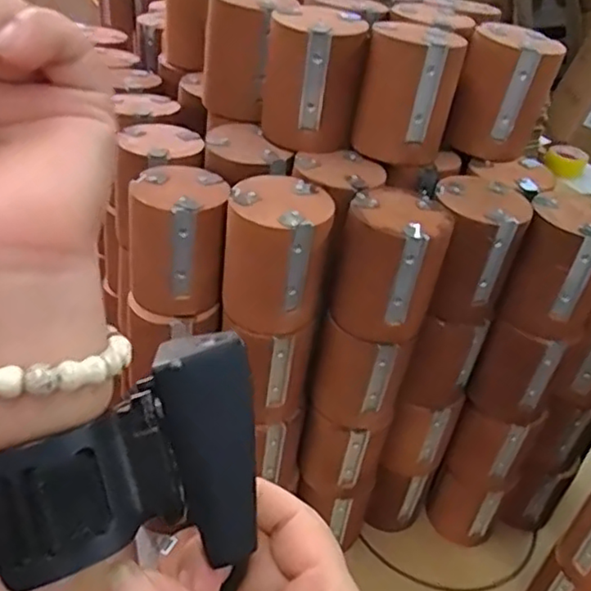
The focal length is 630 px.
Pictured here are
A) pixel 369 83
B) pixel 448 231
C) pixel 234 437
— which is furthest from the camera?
pixel 369 83

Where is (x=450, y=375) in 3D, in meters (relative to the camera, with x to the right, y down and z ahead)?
(0.140, 0.072, 0.570)

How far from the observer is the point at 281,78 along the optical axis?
20.74 inches

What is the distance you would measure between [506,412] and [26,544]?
1.696ft

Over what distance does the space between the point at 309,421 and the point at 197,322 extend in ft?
0.47

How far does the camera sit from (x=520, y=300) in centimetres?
53.0

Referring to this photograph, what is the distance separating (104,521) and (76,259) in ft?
0.23

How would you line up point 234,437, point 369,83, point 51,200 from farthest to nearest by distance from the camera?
point 369,83 → point 234,437 → point 51,200

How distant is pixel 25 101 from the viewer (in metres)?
0.19

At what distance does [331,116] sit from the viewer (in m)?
0.53

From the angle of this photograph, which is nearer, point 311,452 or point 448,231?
point 448,231

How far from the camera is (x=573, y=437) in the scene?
646mm

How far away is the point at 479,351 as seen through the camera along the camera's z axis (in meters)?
0.58

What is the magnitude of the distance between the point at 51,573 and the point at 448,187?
1.416 ft

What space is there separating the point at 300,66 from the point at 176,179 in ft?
0.44

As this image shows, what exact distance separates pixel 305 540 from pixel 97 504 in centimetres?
7.9

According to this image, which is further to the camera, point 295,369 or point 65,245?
point 295,369

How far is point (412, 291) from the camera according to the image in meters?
0.47

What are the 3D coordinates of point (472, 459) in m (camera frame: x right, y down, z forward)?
(0.181, 0.167, 0.641)

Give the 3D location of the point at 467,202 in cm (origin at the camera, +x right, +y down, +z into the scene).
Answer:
(13.6, -7.3, 49.7)

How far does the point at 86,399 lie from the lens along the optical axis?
0.17m

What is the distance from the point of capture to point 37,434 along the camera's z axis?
0.537ft

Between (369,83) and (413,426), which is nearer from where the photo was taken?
(369,83)
